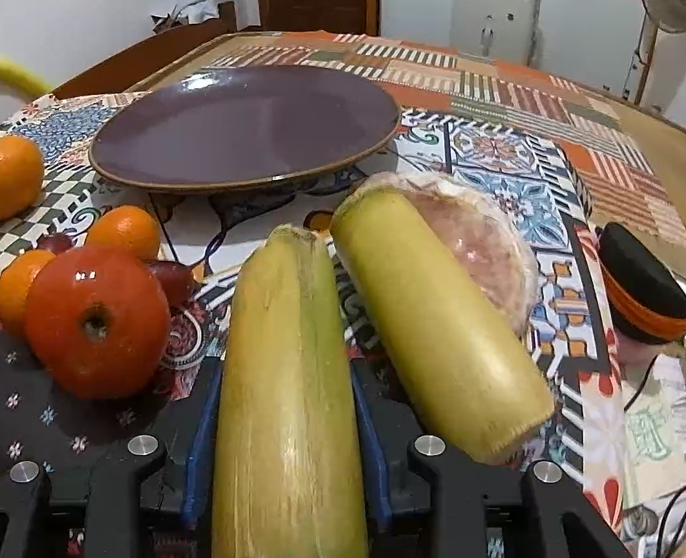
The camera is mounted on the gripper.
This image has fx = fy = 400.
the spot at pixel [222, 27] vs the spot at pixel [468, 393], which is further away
The spot at pixel [222, 27]
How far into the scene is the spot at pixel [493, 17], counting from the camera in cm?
131.8 centimeters
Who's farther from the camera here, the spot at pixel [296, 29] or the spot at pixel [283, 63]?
The spot at pixel [296, 29]
